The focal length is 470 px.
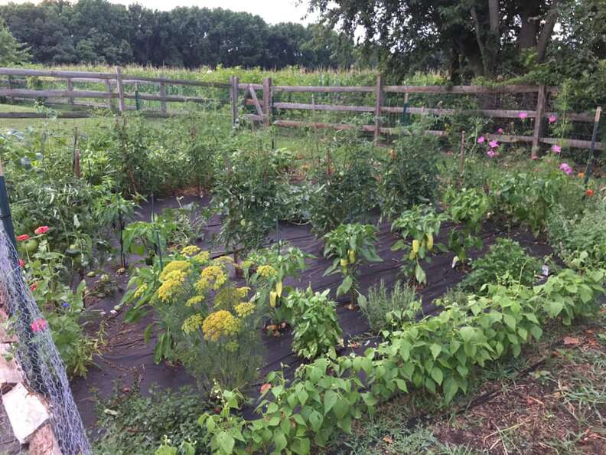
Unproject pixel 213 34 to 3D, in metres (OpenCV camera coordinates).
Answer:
(-9.67, -20.70, 50.72)

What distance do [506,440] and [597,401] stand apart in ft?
1.86

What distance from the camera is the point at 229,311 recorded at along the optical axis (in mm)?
2150

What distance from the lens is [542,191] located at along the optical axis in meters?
4.24

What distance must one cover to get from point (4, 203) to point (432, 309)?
2.61 m

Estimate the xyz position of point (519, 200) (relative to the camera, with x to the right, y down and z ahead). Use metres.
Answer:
(2.00, -0.25, 4.37)

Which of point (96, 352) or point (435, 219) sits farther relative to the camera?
point (435, 219)

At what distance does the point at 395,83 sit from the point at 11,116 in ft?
27.6

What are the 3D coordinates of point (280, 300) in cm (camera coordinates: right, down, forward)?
(-13, 44, 281)

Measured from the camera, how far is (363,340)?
284 cm

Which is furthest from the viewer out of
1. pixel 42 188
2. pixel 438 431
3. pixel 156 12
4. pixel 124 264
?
pixel 156 12

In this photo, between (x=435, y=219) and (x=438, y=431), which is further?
(x=435, y=219)

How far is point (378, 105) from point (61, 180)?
27.4ft

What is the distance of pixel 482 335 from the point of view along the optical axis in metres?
2.21

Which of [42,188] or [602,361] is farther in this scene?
[42,188]

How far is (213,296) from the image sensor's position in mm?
2918

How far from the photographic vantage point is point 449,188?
4379mm

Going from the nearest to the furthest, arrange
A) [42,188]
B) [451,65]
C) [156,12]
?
[42,188]
[451,65]
[156,12]

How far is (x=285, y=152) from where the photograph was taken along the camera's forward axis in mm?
6797

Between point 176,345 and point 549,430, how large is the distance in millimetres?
1791

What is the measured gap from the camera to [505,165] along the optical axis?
6832 millimetres

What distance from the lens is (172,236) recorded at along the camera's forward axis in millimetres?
3783

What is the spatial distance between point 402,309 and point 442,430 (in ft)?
2.92
